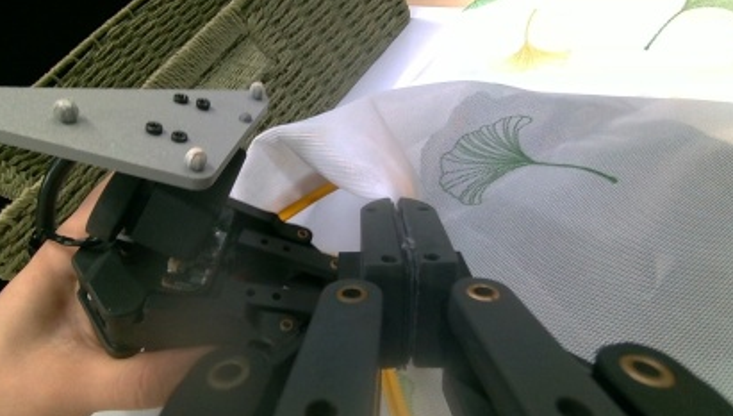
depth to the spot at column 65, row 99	4.2 in
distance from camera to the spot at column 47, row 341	5.7 in
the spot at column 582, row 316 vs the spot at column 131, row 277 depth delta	1.6 in
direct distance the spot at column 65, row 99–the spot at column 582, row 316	8.2 in
